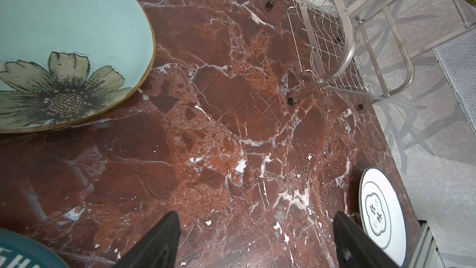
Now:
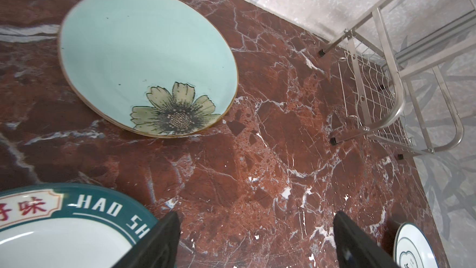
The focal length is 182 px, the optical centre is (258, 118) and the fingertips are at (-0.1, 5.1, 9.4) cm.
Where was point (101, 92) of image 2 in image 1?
out of view
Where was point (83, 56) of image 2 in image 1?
out of view
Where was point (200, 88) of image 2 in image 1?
[98, 57]
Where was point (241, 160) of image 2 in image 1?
[177, 140]
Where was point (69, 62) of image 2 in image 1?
out of view
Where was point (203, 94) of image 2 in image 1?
[103, 65]
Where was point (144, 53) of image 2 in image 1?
out of view
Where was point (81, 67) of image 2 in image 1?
out of view
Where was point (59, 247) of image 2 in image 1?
out of view
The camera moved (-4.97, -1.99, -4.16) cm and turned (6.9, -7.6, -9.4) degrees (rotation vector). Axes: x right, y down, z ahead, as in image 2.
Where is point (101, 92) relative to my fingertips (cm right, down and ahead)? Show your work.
In image 1: out of view, so can't triangulate
Estimated depth ≈ 19.3 cm
Right of the camera ≈ -16.7 cm
Down from the camera ≈ -2.6 cm
From the fingertips = (right, down, depth) - fingertips = (-16.7, -2.6, 19.3) - (-0.1, 5.1, 9.4) = (-16.6, -7.7, 9.9) cm
Between the fingers? no
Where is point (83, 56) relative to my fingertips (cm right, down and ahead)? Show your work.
In image 1: out of view, so can't triangulate
Estimated depth ≈ 19.2 cm
Right of the camera ≈ -18.5 cm
Down from the camera ≈ -6.2 cm
From the fingertips = (right, down, depth) - fingertips = (-18.5, -6.2, 19.2) - (-0.1, 5.1, 9.4) = (-18.4, -11.3, 9.8) cm
Between the fingers? no
